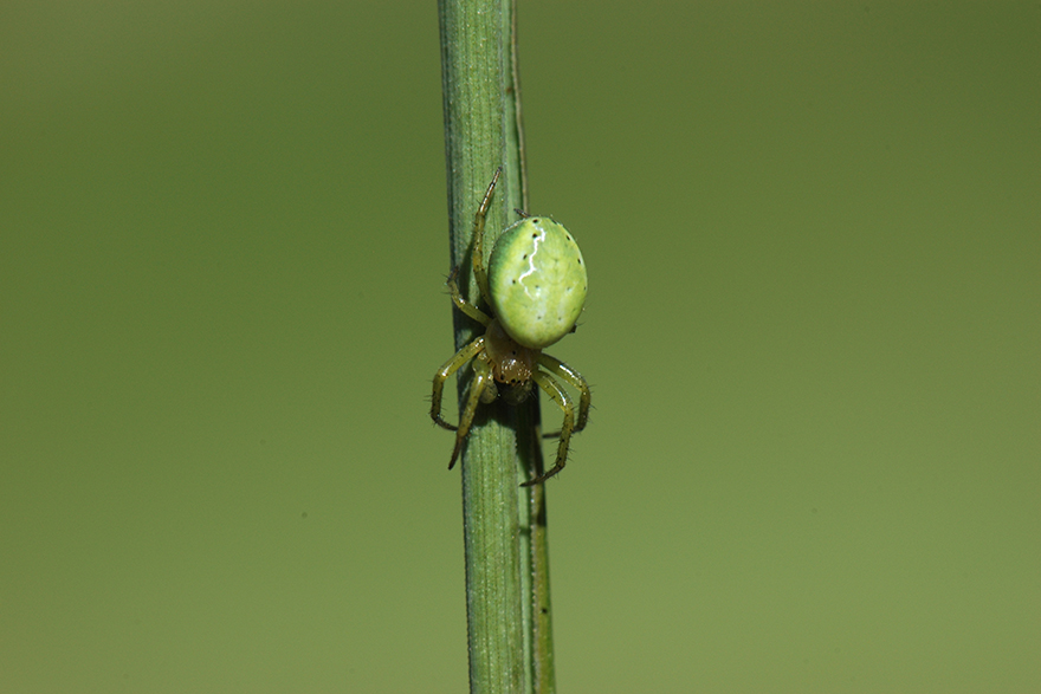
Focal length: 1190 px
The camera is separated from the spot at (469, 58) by 3.7 cm.
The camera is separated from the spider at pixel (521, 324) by 4.5 cm.
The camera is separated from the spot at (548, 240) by 4.5 cm.
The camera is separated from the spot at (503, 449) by 3.9 cm.
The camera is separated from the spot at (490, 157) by 3.7 cm.
